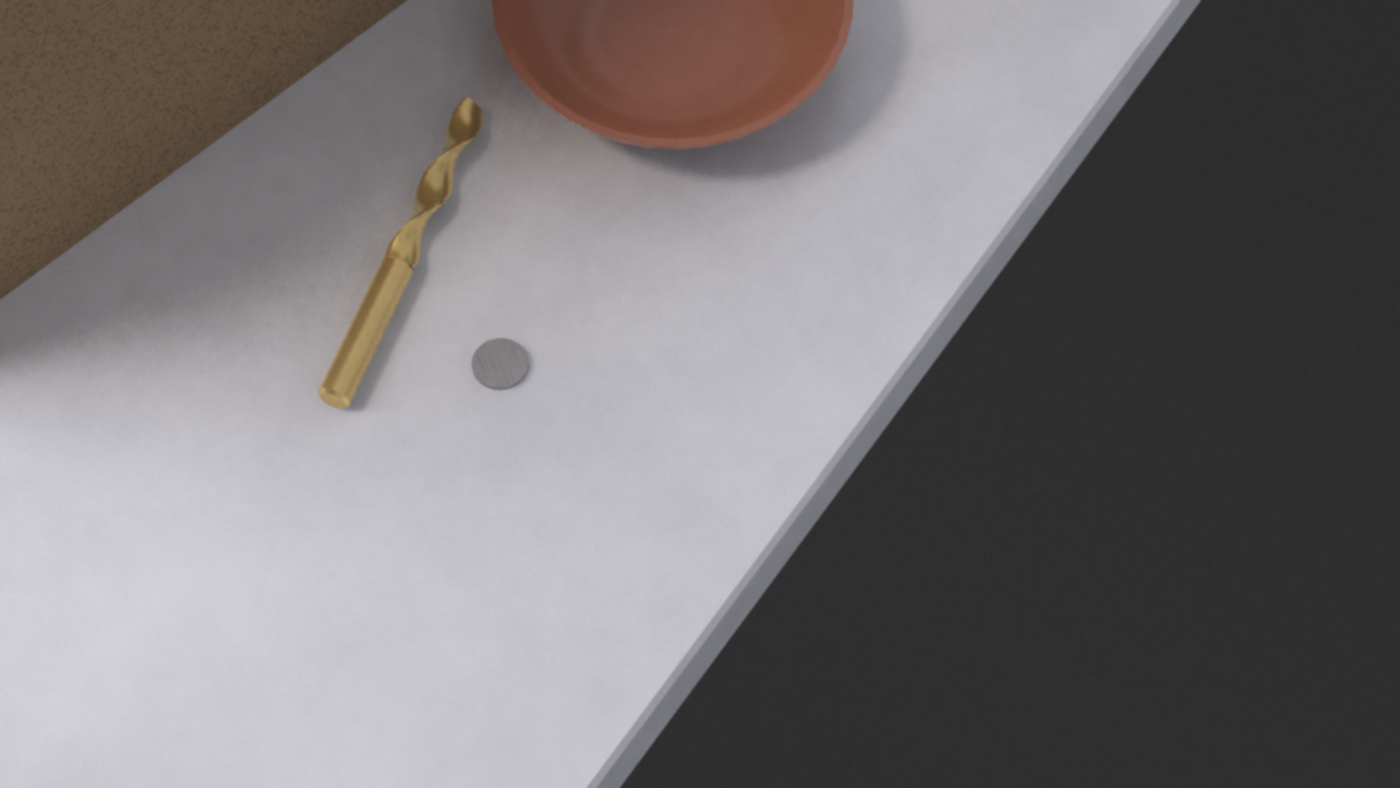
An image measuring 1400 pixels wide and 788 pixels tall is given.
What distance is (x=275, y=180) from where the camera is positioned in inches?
38.05

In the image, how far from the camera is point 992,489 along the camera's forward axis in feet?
6.259

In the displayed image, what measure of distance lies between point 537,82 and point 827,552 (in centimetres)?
95.9

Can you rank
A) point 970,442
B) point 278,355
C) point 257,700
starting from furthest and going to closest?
point 970,442, point 278,355, point 257,700

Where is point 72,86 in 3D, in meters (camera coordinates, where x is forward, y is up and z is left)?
(0.892, 0.094, 0.192)

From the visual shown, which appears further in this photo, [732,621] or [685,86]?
[685,86]

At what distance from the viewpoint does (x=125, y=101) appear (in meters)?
0.919

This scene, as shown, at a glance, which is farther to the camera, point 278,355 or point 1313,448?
point 1313,448

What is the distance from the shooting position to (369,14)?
990 millimetres

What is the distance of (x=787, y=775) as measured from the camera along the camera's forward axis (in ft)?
5.942

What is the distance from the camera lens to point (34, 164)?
0.906 m

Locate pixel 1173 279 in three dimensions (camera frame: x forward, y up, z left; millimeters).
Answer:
(1986, 78, -322)

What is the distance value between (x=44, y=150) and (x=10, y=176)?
1.3cm

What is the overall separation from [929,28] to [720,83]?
0.077 m

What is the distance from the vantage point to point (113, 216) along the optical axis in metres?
0.959

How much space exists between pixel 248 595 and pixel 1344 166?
1.298 meters

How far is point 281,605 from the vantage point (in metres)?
0.894

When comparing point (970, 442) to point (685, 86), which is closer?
point (685, 86)

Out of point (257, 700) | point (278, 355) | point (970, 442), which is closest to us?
point (257, 700)

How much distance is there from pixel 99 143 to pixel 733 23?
219mm

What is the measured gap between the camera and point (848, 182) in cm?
96.9

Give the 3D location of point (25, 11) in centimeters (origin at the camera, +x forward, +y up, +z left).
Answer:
(84.9, 11.1, 19.6)

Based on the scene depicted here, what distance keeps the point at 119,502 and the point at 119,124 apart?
0.394ft
